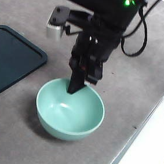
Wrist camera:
is the teal bowl @ [70, 108] thinner than 2.5 inches across
Answer:
no
Estimate the camera's range to the teal bowl @ [70, 108]. Report lengths in inches. No need to be exact. Don't use digits.
Answer:
twenty inches
